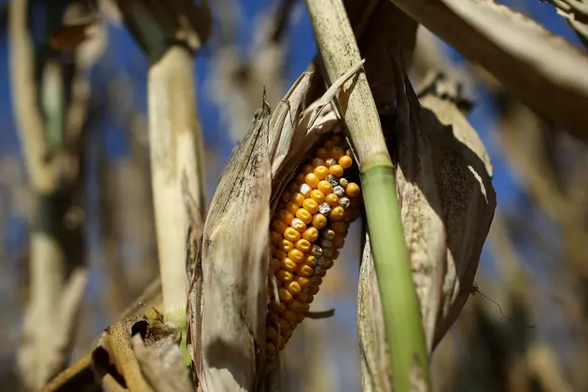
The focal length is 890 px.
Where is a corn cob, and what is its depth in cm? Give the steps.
Pixel: (307, 238)
Opposite edges: (270, 361), (339, 135)
Size in pixels = √((339 − 270)² + (361 − 135)²) = 236 px
True size ≈ 14.3 cm
Distance from the camera = focal length × true size ÷ size in pixels = 890 × 14.3 ÷ 236 = 53.9 cm
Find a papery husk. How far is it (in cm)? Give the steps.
Pixel: (430, 220)
Opposite edges: (388, 388), (453, 103)
Size in pixels = √((453 − 388)² + (388 − 103)²) = 292 px
True size ≈ 17.2 cm
Distance from the camera = focal length × true size ÷ size in pixels = 890 × 17.2 ÷ 292 = 52.4 cm
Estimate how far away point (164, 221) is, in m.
0.64
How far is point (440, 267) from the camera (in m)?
0.50
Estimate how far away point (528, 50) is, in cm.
44.1
